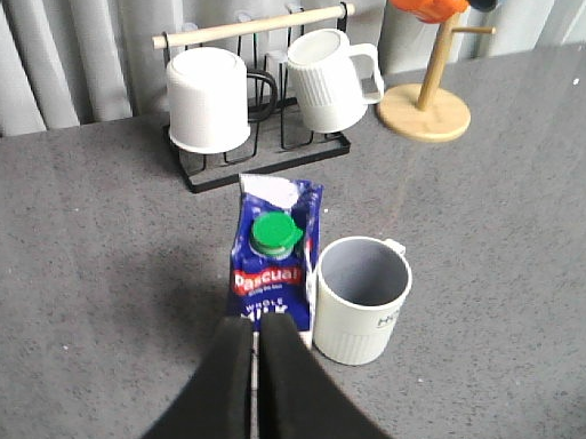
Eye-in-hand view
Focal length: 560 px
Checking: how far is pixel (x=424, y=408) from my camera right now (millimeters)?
Looks like 513 millimeters.
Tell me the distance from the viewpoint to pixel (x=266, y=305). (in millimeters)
Roughly 410 millimeters from the viewpoint.
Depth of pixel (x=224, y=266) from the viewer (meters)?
It's about 0.610 meters away.
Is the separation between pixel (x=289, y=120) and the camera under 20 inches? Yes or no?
No
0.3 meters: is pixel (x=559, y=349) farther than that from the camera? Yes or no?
Yes
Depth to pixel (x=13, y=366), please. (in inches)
Approximately 20.0 inches.
